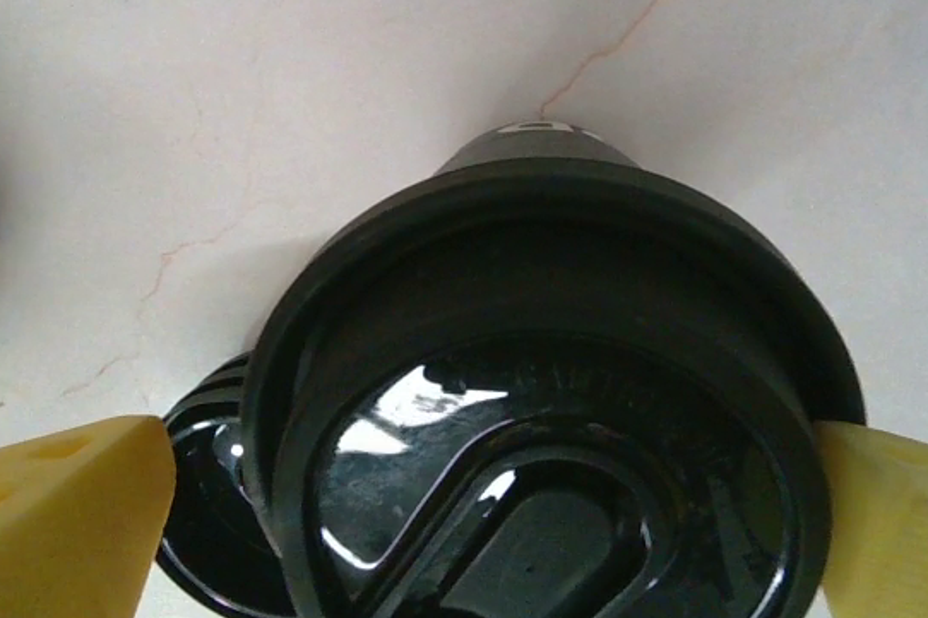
Question: What is the two-direction offset between the gripper axis and the lid located at x=547, y=401? A rough figure will do.
Answer: 8 millimetres to the right / 15 millimetres up

